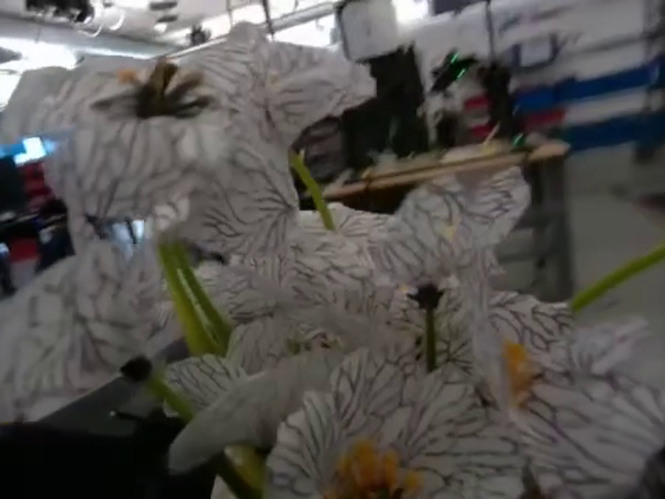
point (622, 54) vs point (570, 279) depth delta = 163 centimeters.
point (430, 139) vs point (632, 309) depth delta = 49 centimeters.
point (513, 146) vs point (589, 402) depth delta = 234 centimeters.
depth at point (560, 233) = 249 centimeters.
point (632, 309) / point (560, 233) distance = 52 centimeters.
